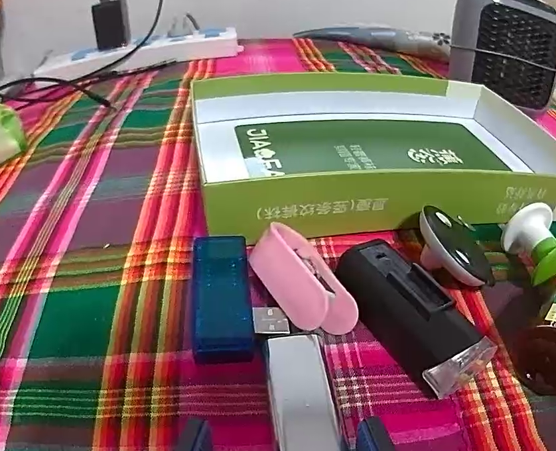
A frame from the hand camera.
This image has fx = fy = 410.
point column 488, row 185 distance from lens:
18.8 centimeters.
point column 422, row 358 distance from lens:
12.5 centimeters.
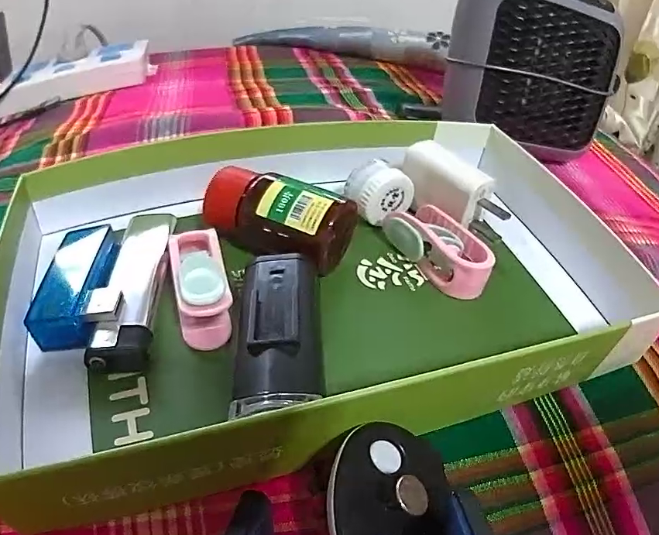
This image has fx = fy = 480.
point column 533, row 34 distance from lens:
24.9 centimeters.
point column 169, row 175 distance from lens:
20.8 centimeters.
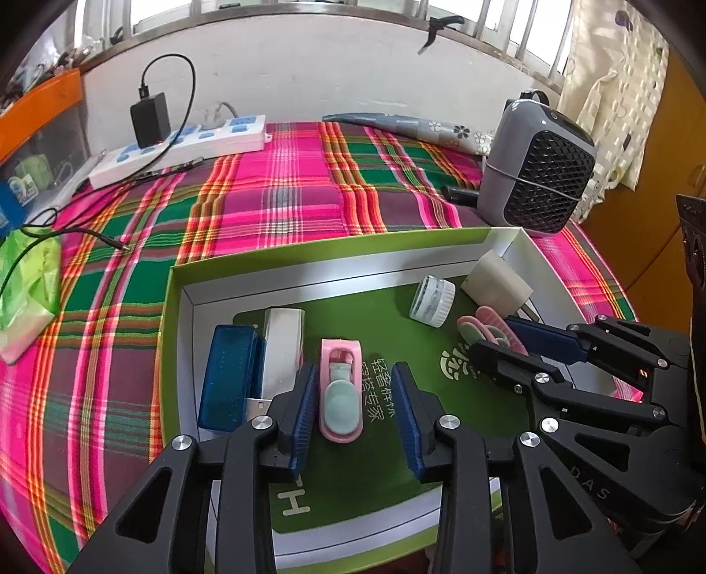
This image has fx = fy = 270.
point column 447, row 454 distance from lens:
6.8 centimeters.
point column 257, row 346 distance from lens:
12.6 centimeters.
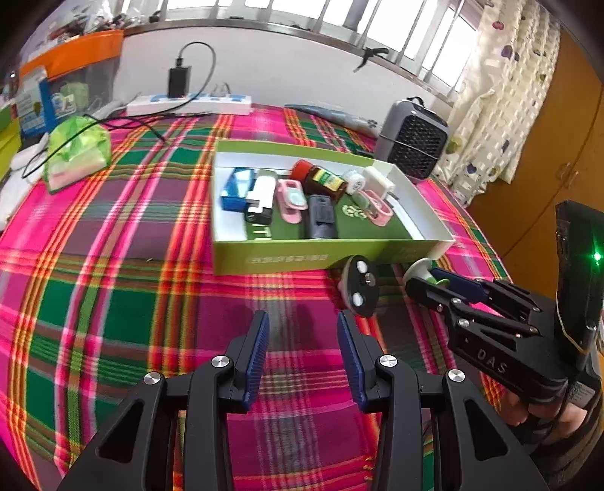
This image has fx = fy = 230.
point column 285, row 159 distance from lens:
25.1 centimeters.
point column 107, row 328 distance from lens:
10.6 centimeters.
